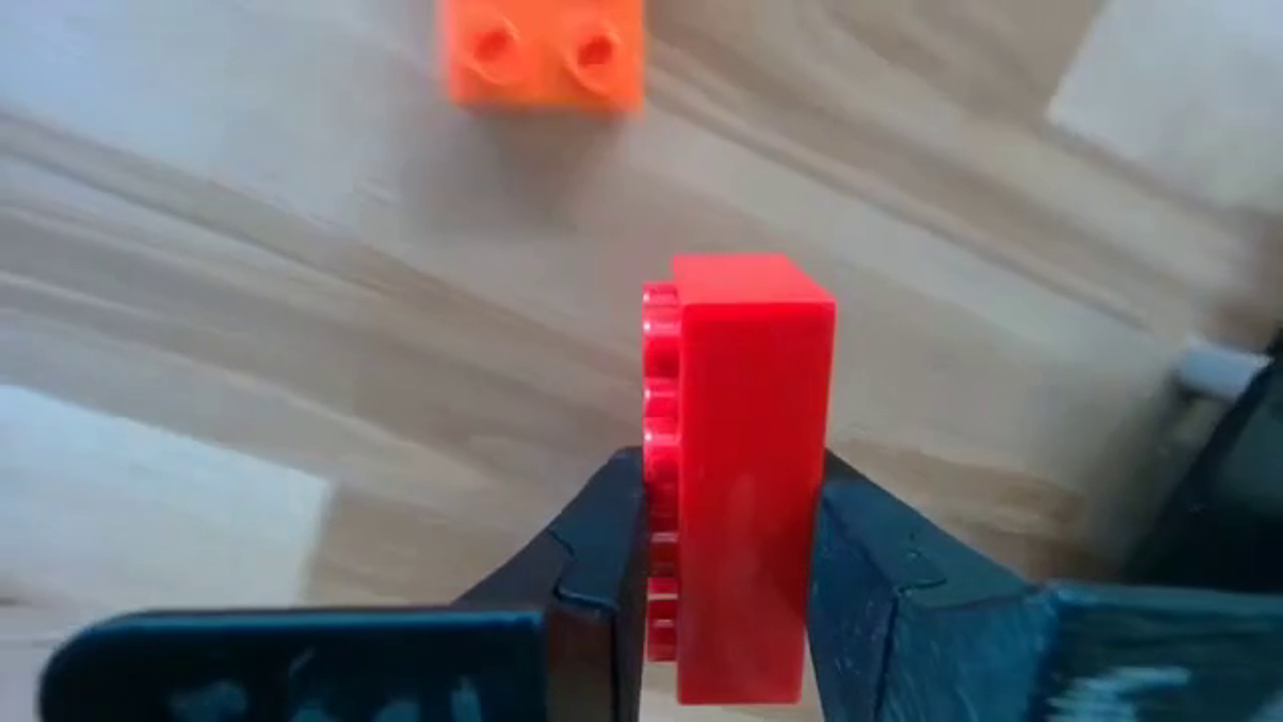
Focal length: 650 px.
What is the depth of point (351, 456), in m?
0.14
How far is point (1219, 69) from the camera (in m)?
0.14
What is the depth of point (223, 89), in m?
0.12
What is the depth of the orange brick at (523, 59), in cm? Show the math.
True size ≈ 3.3 cm
Edge pixels: (442, 59), (644, 59)
Size in the image = 644 - 442 = 202 px
Distance from the camera = focal length · true size / size in the image = 650 · 3.3 / 202 = 10.6 cm
